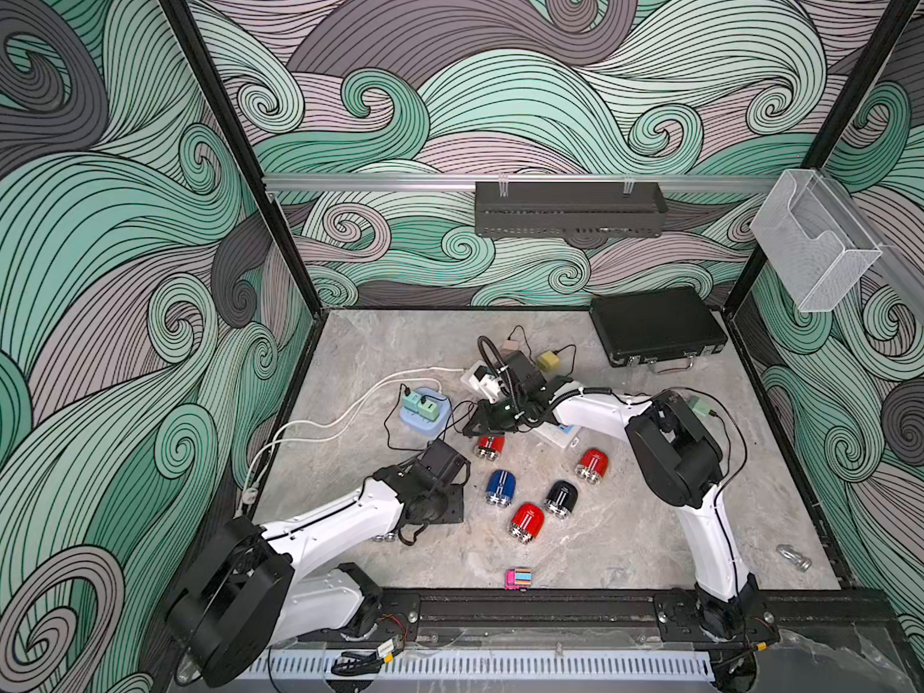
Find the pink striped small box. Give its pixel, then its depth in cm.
(514, 580), 76.6 cm
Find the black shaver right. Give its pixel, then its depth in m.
(561, 500), 0.855 m
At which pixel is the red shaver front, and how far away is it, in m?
(528, 521), 0.829 m
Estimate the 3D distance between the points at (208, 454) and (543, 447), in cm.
66.6
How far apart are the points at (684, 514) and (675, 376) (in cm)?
55.8
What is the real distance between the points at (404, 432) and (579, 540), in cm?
43.7
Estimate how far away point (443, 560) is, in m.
0.813
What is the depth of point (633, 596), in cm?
78.1
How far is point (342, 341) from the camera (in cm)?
116.6
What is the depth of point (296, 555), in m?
0.448
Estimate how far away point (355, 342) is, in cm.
117.1
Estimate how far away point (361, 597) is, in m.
0.631
